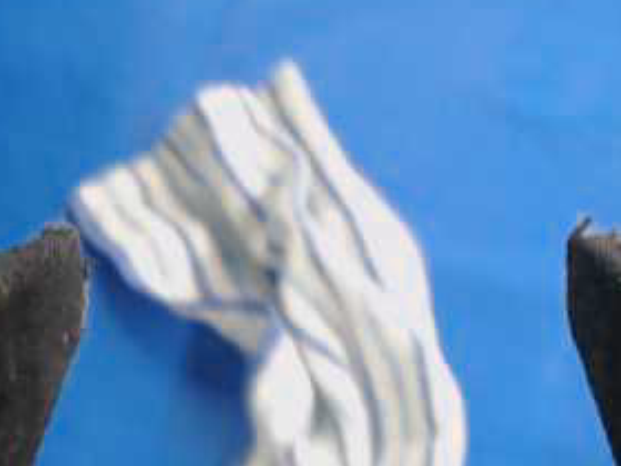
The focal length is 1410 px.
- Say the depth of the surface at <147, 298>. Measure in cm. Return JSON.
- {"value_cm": 56.4}
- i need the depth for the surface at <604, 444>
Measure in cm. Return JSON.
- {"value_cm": 53.5}
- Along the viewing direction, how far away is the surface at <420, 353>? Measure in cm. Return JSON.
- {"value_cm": 54.0}
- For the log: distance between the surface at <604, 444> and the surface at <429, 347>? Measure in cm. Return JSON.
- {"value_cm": 7.5}
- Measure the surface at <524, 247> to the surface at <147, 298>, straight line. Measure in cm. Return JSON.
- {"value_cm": 15.7}
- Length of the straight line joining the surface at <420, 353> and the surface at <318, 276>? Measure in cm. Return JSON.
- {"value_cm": 5.2}
